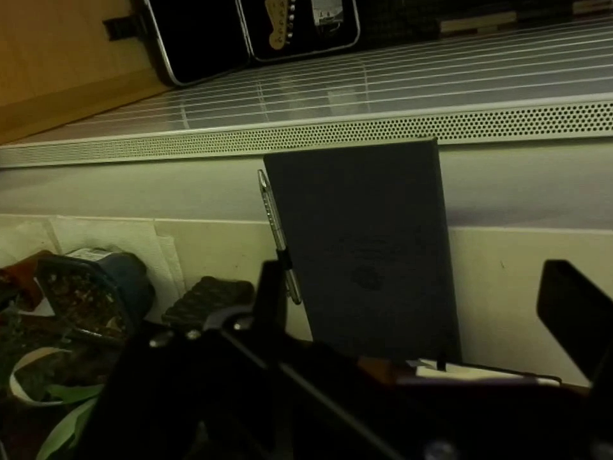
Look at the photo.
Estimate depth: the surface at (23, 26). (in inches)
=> 37.5 in
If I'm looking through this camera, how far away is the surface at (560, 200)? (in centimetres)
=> 35.3 cm
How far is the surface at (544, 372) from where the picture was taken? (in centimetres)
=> 37.3 cm
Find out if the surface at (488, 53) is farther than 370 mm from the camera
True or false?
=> true
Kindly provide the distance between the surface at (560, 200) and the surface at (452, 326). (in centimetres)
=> 13.1 cm
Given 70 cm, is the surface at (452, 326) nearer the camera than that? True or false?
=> true
